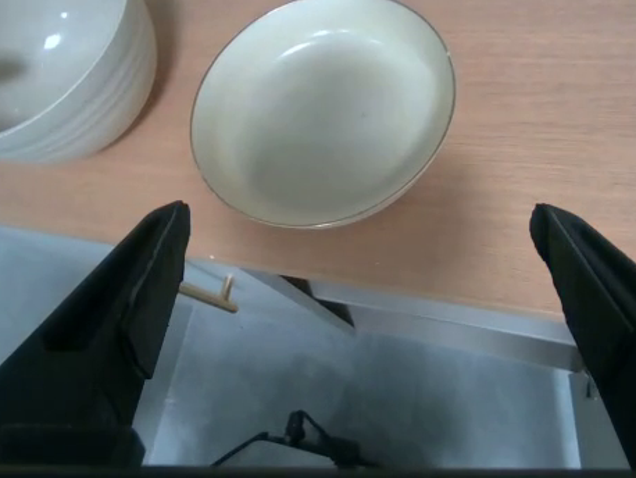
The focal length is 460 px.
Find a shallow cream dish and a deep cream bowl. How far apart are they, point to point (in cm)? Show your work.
Shallow cream dish: at (325, 103), depth ~ 29.0 cm
Deep cream bowl: at (27, 61), depth ~ 31.1 cm
Gap across the image ~ 21.0 cm
Depth gap = 31.1 - 29.0 = 2.1 cm
Total distance = sqrt(gap across the image**2 + depth gap**2) = sqrt(21.0**2 + 2.1**2) = 21.1 cm
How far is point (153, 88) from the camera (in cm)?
33.4
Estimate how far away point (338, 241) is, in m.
0.251
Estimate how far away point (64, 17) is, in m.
0.314
